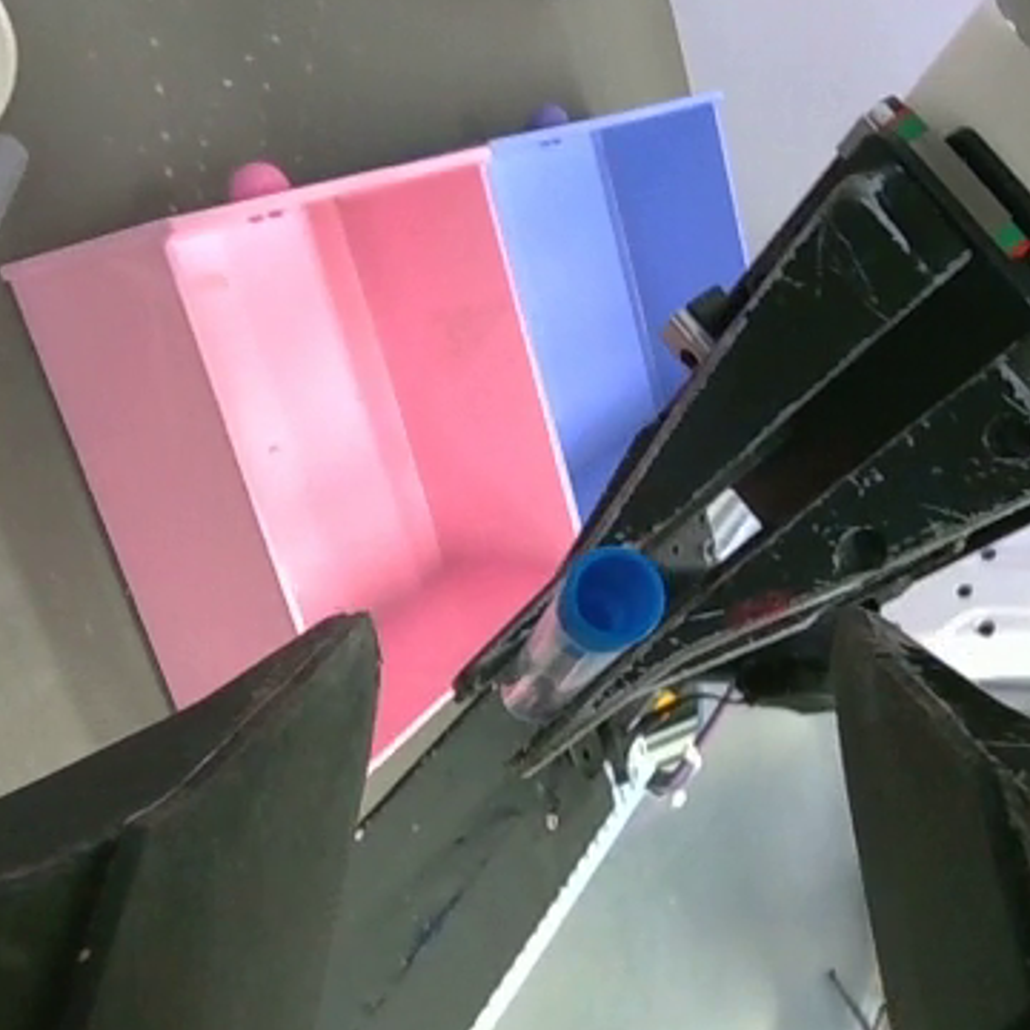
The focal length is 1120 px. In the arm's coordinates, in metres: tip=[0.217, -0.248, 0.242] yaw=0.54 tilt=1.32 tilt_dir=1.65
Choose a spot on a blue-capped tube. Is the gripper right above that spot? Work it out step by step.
Blue-capped tube: at (607, 607)
Where the gripper would land: (599, 637)
Gap right in the picture ≈ 0.000 m
Gap up in the picture ≈ 0.004 m
Picture right, in the arm's axes = (cos(yaw), sin(yaw)) = (cos(0.54), sin(0.54)) = (0.858, 0.514)
Picture up, in the arm's axes = (-sin(yaw), cos(yaw)) = (-0.514, 0.858)
Move = gap right * picture right + gap up * picture up = 0.000 * (0.858, 0.514) + 0.004 * (-0.514, 0.858) = (-0.002, 0.003) m
Goal = tip + move = (0.217, -0.248) + (-0.002, 0.003) = (0.215, -0.245) m
Length of the move = sqrt((-0.002)^2 + 0.003^2) = 0.004 m
Lined up (within 0.02 m)? 0.004 < 0.02, so yes
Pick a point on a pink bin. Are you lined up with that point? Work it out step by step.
Pink bin: at (296, 384)
Where the gripper would land: (599, 637)
Gap right in the picture ≈ 0.152 m, after correcting for the viewing angle (in raw pixels, the point is left of the landing spot)
Gap up in the picture ≈ 0.105 m
Picture right, in the arm's axes = (cos(yaw), sin(yaw)) = (cos(0.54), sin(0.54)) = (0.858, 0.514)
Picture up, in the arm's axes = (-sin(yaw), cos(yaw)) = (-0.514, 0.858)
Move = gap right * picture right + gap up * picture up = 0.152 * (0.858, 0.514) + 0.105 * (-0.514, 0.858) = (0.076, 0.168) m
Goal = tip + move = (0.217, -0.248) + (0.076, 0.168) = (0.293, -0.080) m
Length of the move = sqrt(0.076^2 + 0.168^2) = 0.184 m
Lined up (within 0.02 m)? 0.184 >= 0.02, so no
